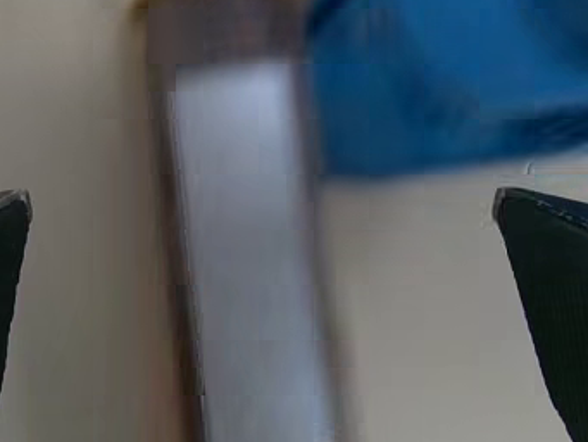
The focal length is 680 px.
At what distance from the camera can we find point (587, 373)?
8.7 cm

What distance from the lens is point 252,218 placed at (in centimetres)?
10.7

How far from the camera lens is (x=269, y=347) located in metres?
0.105

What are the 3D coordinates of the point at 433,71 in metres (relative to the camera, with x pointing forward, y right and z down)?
(0.108, 0.022, -0.024)

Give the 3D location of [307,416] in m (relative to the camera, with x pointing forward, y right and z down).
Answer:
(0.104, 0.002, 0.029)

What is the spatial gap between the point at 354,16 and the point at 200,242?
49 millimetres

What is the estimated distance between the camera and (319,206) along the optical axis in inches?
4.43

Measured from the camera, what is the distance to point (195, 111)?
0.110 metres

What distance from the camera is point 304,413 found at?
0.342ft

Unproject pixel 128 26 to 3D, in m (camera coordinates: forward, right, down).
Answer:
(0.131, -0.033, -0.039)

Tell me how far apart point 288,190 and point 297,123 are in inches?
0.46

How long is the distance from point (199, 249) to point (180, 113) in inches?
0.90

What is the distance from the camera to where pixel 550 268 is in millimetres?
93

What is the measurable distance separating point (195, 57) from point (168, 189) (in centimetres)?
2.3

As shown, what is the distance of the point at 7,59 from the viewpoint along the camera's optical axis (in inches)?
4.76

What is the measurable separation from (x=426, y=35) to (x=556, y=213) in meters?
0.034

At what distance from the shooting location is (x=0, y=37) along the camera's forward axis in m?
0.121
